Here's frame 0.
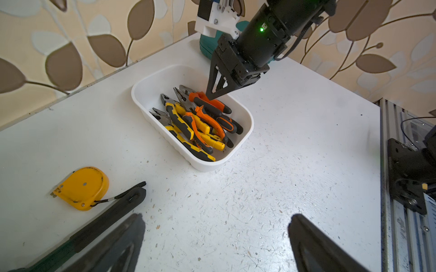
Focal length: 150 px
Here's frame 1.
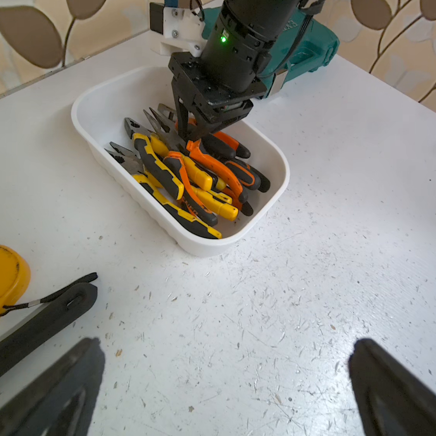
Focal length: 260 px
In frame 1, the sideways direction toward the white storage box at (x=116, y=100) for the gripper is left.
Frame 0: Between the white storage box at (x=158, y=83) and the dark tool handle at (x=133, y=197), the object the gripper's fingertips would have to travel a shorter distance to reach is the dark tool handle.
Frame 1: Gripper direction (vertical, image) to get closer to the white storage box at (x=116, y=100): up.
